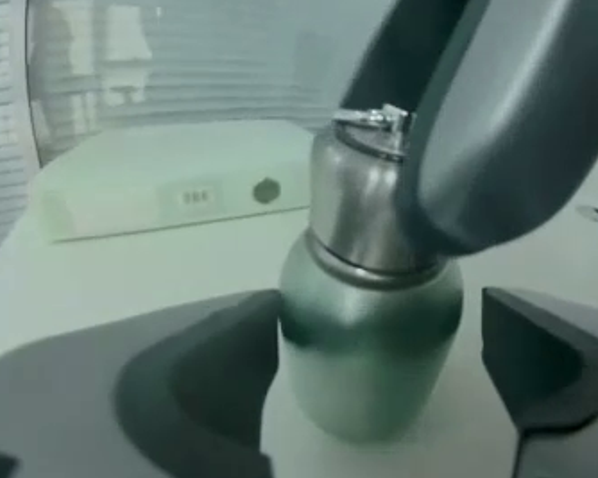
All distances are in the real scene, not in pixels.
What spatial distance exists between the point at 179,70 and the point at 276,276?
39.7 centimetres

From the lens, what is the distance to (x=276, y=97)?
49.2 centimetres

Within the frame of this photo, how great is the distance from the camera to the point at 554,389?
0.04 m

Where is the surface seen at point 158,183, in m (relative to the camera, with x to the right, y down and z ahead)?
(-0.132, -0.045, 0.251)

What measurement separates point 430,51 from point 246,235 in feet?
0.74

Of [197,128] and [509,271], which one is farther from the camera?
[197,128]

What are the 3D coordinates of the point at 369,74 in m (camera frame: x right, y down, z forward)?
(0.028, -0.072, 0.102)

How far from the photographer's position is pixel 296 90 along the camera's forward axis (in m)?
0.50

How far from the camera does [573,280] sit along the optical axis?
180 millimetres

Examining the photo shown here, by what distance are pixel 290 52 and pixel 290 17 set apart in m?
0.07

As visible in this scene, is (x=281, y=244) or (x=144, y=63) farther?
(x=144, y=63)

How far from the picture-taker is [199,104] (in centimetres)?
44.9

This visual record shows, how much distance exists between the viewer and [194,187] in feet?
0.86

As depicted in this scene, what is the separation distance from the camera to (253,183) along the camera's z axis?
0.904 ft

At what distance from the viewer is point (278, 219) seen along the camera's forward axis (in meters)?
0.29

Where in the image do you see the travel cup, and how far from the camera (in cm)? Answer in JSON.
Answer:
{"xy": [366, 324], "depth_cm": 5.4}

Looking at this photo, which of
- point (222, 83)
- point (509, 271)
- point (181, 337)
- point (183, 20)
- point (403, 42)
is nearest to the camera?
point (181, 337)

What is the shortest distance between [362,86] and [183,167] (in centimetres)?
21.2
